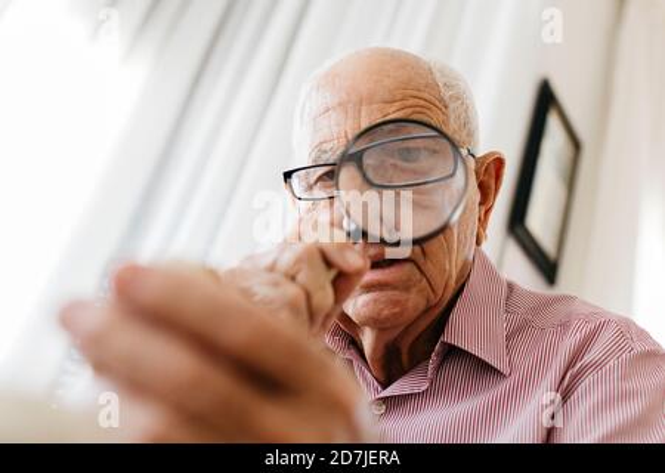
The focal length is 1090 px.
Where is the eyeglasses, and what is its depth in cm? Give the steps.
Position in the image: (382, 161)
Endpoints: (285, 184), (470, 150)
Apparent size = sqrt((470 - 285)**2 + (184 - 150)**2) = 188 px
Physical size ~ 13.4 cm
Distance = focal length * physical size / apparent size = 1090 * 13.4 / 188 = 77.7 cm
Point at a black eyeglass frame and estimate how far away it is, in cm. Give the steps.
Position in the image: (373, 184)
Endpoints: (284, 172), (466, 173)
Apparent size = sqrt((466 - 284)**2 + (173 - 172)**2) = 182 px
Physical size ~ 13.0 cm
Distance = focal length * physical size / apparent size = 1090 * 13.0 / 182 = 77.9 cm
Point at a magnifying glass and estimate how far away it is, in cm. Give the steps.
Position in the image: (401, 184)
Endpoints: (343, 210), (469, 151)
Apparent size = sqrt((469 - 343)**2 + (210 - 151)**2) = 139 px
Physical size ~ 9.8 cm
Distance = focal length * physical size / apparent size = 1090 * 9.8 / 139 = 76.8 cm
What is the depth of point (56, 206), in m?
1.014
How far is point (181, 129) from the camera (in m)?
1.142
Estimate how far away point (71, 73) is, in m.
1.035
